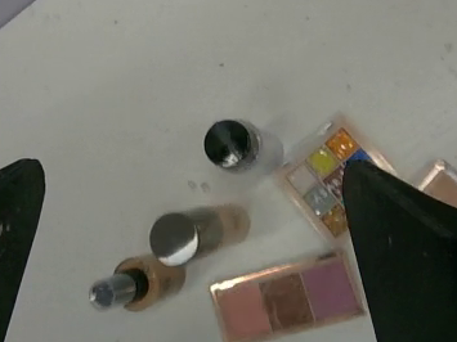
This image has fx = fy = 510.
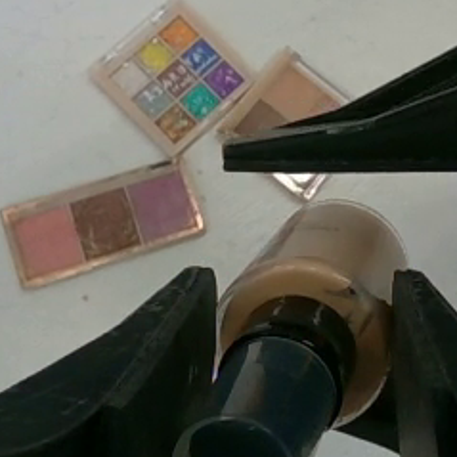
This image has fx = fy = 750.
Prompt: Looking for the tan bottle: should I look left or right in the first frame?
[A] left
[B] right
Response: [A]

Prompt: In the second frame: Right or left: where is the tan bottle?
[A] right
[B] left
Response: [A]

